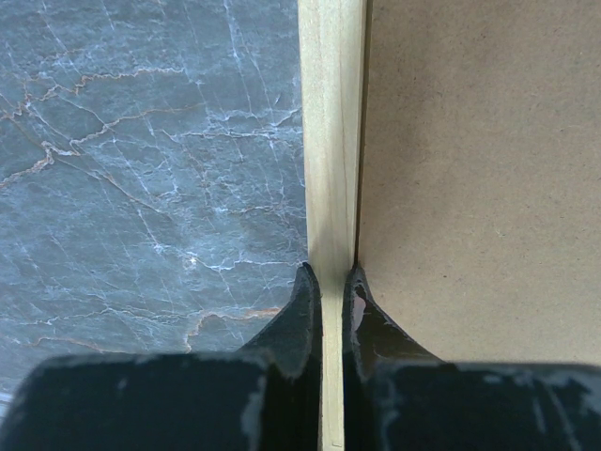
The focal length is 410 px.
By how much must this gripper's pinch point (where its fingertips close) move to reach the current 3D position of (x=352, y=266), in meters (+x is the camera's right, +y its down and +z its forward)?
(0.006, -0.004, -0.001)

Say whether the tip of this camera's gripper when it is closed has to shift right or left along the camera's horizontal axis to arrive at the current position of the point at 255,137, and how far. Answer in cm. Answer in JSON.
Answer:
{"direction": "left", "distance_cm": 2.7}

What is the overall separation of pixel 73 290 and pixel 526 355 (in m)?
0.215

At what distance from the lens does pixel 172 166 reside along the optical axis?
150 millimetres

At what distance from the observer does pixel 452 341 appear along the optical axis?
16.8cm

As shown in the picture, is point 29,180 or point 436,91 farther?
point 29,180

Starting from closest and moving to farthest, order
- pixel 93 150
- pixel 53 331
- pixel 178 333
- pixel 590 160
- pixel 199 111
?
pixel 590 160
pixel 199 111
pixel 93 150
pixel 178 333
pixel 53 331

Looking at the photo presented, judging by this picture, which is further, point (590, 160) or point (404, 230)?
point (404, 230)

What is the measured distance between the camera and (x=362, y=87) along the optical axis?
11.3 centimetres

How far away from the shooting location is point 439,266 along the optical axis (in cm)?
14.7

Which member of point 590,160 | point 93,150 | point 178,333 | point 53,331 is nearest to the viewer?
point 590,160

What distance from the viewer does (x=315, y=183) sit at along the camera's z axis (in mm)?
129

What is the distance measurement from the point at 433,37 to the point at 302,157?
0.053 m

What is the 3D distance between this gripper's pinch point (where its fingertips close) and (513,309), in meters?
0.071

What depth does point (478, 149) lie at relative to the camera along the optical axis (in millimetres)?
117

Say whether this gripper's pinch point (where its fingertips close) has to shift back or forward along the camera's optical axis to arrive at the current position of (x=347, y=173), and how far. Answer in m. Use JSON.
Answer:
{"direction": "back", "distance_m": 0.025}

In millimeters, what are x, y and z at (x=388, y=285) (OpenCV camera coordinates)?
(35, 24, 158)

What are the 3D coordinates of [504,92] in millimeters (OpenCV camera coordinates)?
(56, -36, 106)

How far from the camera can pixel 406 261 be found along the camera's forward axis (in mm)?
149

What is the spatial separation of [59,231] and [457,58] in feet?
0.572

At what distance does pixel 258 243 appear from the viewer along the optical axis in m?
0.162

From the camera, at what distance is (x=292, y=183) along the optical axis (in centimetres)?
14.1

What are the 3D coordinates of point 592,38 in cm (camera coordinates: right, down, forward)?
(7.2, -4.6, 9.3)

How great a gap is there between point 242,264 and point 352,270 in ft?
0.172

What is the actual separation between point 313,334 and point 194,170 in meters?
0.085

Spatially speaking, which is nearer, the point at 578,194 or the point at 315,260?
the point at 578,194

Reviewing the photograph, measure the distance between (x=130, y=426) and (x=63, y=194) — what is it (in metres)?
0.165
